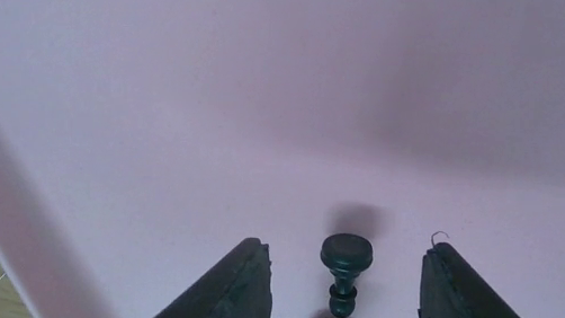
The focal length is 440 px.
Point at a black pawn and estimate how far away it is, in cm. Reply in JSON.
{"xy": [348, 254], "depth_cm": 12.8}
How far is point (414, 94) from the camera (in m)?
0.139
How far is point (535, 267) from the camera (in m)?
0.137
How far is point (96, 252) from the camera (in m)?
0.142
